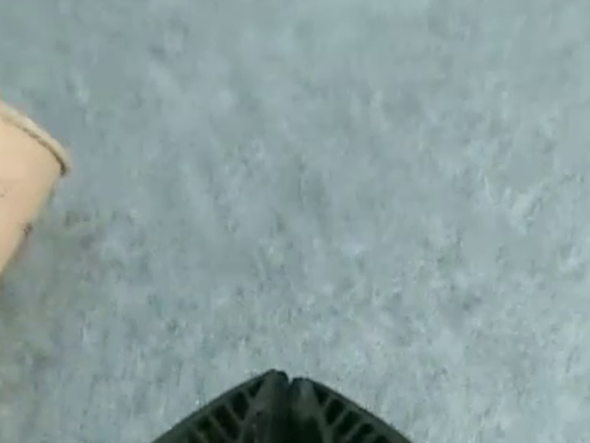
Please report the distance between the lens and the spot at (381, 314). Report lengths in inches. 10.4
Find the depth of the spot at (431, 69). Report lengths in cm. 31.0
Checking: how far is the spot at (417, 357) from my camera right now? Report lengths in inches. 10.1
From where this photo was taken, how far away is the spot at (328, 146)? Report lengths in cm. 29.3
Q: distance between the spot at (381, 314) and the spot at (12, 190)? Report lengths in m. 0.137
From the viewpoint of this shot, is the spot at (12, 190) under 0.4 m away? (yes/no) Yes
